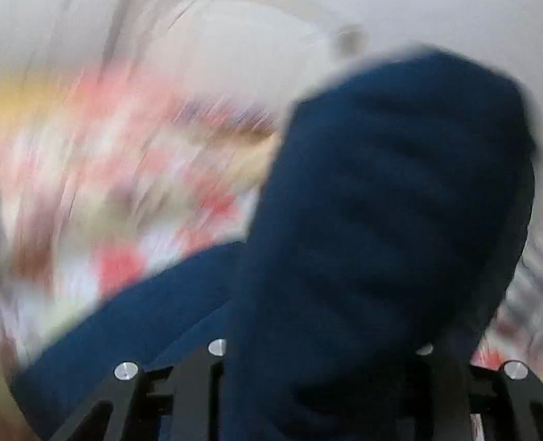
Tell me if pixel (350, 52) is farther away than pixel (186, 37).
Nope
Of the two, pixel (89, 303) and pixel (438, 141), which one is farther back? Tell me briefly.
Pixel (89, 303) is more distant.
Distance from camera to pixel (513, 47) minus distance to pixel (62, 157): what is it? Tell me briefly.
Depth difference is 39 cm.
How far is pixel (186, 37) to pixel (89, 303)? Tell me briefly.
approx 156 cm
